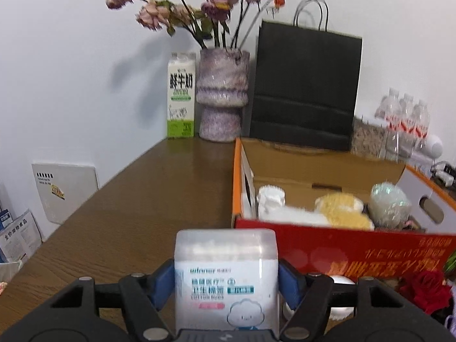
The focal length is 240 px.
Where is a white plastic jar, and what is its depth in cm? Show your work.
Position in the image: (226, 270)
Opposite edges: (175, 284), (277, 282)
Span in the image = sqrt((277 - 175)^2 + (284 - 282)^2) = 102 px
Physical span: about 5.4 cm
Distance from the camera = focal length * physical span / span in the image = 240 * 5.4 / 102 = 12.7 cm
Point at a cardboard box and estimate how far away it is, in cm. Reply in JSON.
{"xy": [306, 173], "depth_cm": 40.5}
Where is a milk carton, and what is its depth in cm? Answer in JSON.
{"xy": [181, 66], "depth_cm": 54.8}
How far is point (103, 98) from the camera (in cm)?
71.3
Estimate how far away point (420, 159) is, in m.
0.52
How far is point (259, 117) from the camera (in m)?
0.58
